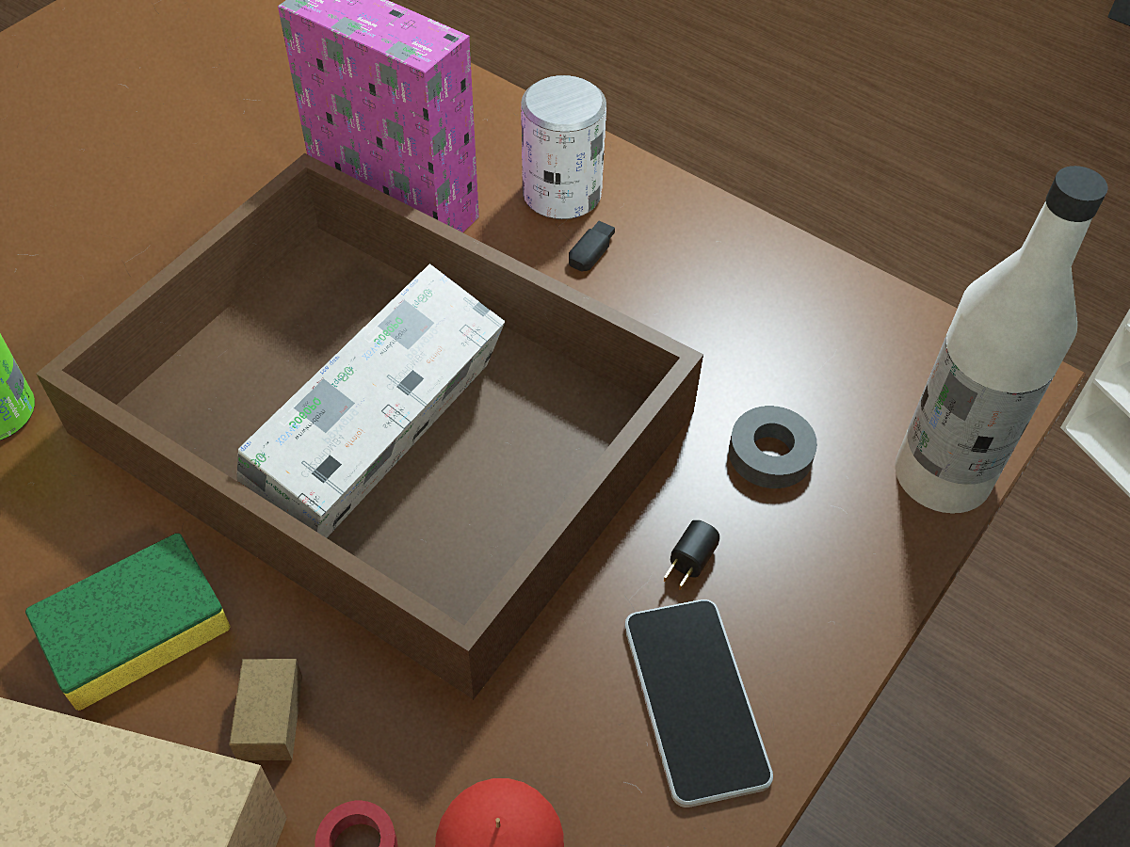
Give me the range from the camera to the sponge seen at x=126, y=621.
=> The camera is 82.3cm from the sponge seen at x=126, y=621.
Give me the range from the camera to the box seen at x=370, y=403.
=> The camera is 88.1cm from the box seen at x=370, y=403.
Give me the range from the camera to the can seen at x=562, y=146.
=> The camera is 103.8cm from the can seen at x=562, y=146.
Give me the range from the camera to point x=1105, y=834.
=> The camera is 131.1cm from point x=1105, y=834.
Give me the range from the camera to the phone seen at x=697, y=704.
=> The camera is 82.2cm from the phone seen at x=697, y=704.
